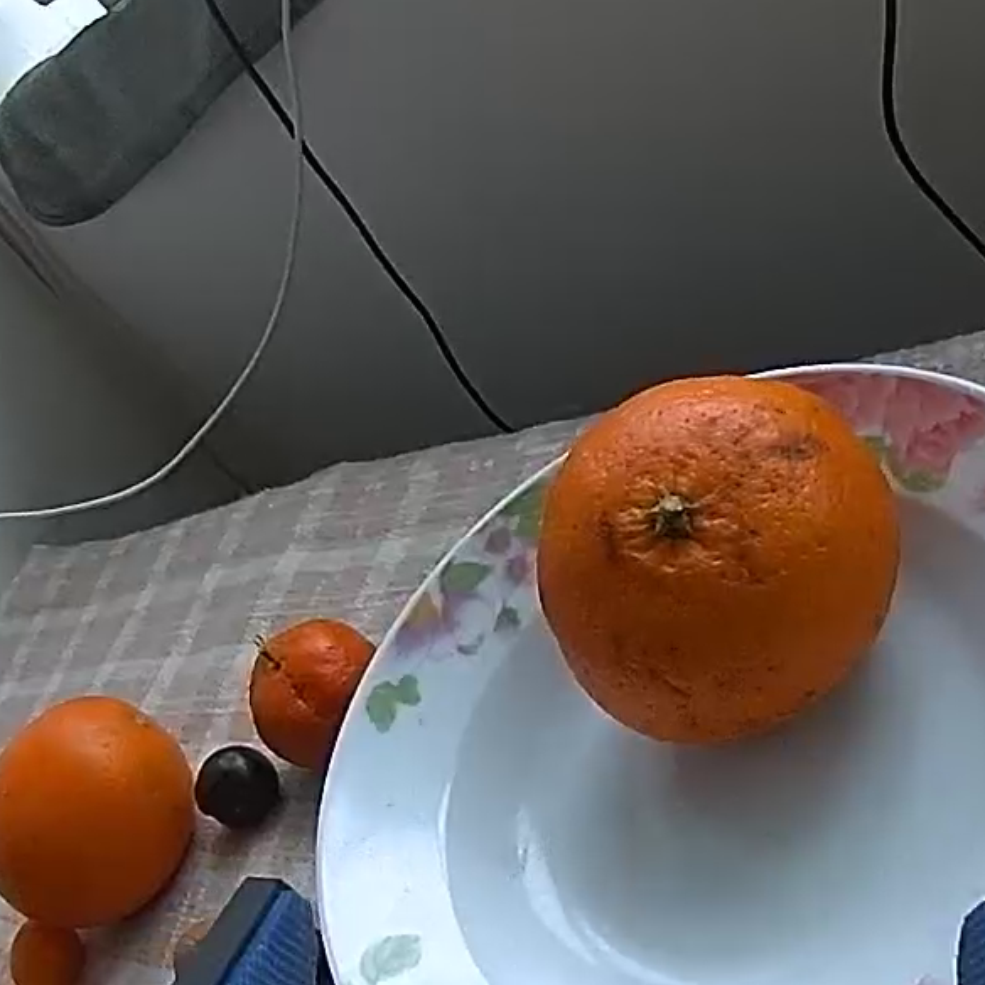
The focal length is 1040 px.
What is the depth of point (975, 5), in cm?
29.5
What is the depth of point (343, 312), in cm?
48.7
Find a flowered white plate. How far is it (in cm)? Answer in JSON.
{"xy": [614, 953], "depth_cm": 20.1}
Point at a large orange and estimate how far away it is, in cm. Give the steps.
Location: (717, 559)
Opposite edges: (719, 378), (719, 741)
Apparent size = 741 - 378 = 363 px
True size ≈ 6.9 cm
Distance = focal length × true size / apparent size = 1040 × 6.9 / 363 = 19.8 cm
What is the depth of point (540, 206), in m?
0.409
